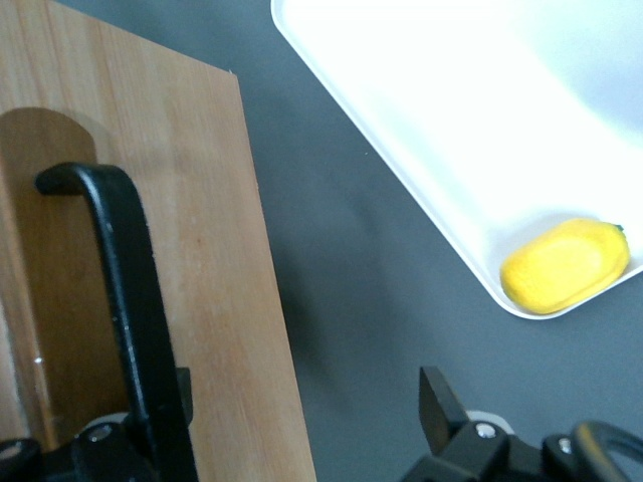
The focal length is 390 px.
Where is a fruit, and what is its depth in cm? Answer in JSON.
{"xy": [564, 266], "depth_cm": 25.2}
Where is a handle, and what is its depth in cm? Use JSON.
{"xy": [125, 280], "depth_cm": 10.4}
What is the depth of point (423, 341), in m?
0.352
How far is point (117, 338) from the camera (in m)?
0.103
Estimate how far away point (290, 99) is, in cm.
38.8
